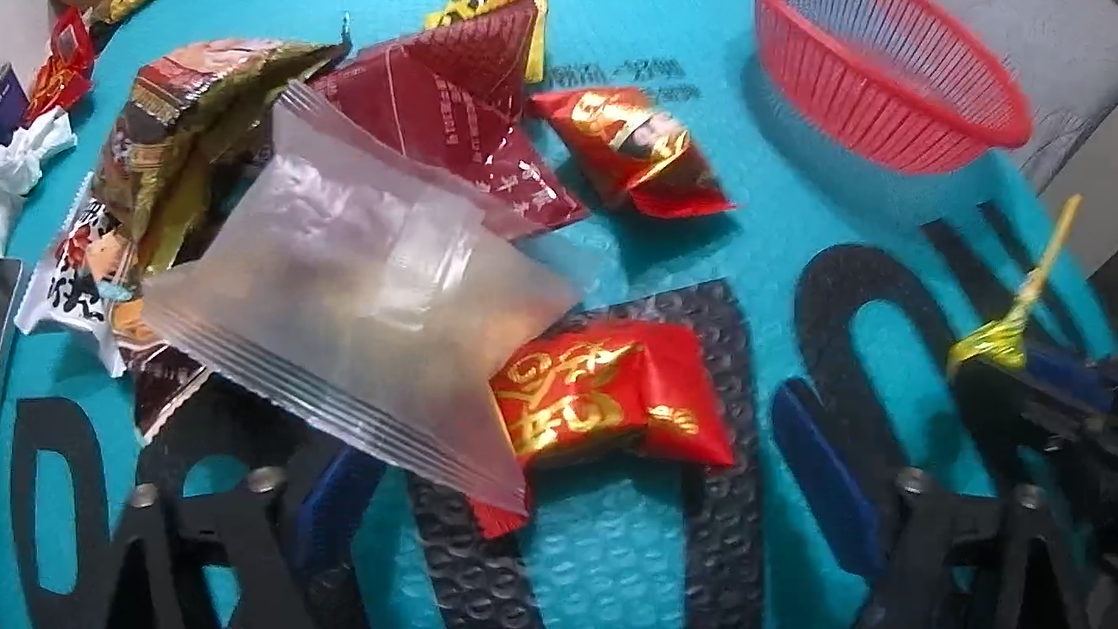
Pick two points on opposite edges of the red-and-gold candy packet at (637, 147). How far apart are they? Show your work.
True span ≈ 3.4 cm
Endpoints: (592, 184), (674, 118)
Apparent span = sqrt((674 - 592)^2 + (184 - 118)^2) = 105 px
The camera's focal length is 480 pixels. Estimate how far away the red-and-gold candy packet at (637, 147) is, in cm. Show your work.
Depth = focal length * true span / apparent span = 480 * 3.4 / 105 = 15.5 cm
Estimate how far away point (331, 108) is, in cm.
10.0
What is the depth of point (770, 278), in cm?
15.8
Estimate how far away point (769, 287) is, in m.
0.156
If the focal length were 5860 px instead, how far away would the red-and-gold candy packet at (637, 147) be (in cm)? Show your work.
Depth = focal length * true span / apparent span = 5860 * 3.4 / 105 = 189.8 cm
